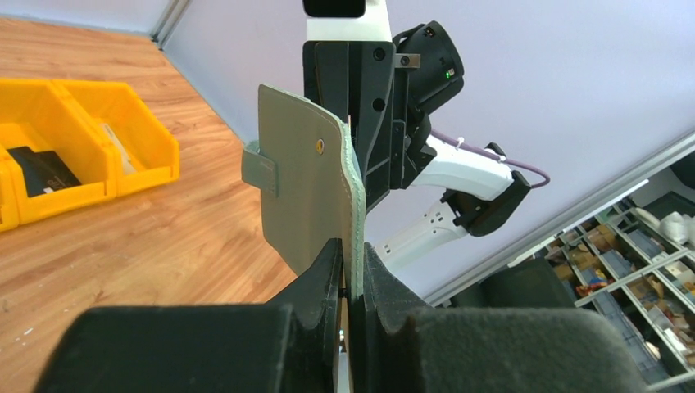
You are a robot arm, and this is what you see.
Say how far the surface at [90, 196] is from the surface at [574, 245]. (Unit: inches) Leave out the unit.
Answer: 249.6
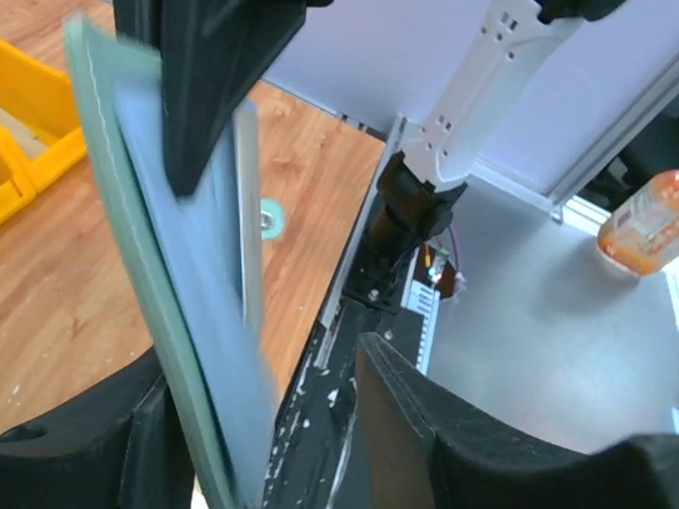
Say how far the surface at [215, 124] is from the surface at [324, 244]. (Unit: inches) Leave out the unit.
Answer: 21.1
